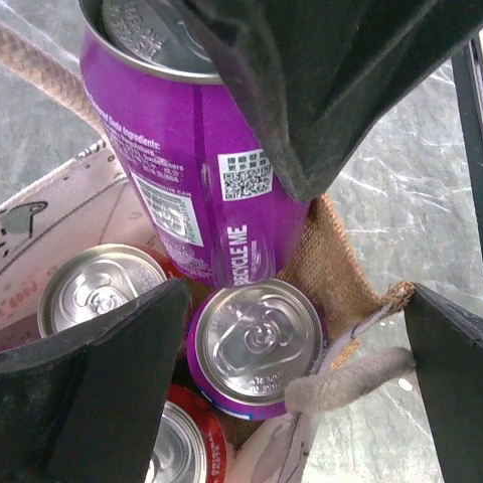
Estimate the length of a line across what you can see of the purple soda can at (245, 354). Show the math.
Physical size ≈ 5.9 cm
Endpoints: (213, 403), (291, 285)
Size in pixels = √((291 − 213)² + (403 − 285)²) = 141 px
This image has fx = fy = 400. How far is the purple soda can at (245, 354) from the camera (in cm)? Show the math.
Depth = focal length × physical size ÷ size in pixels = 400 × 5.9 ÷ 141 = 16.7 cm
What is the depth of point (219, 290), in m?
0.171
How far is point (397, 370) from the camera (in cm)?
12.5
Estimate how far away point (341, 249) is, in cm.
15.3
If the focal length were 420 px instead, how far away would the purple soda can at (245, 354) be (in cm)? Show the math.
Depth = focal length × physical size ÷ size in pixels = 420 × 5.9 ÷ 141 = 17.6 cm
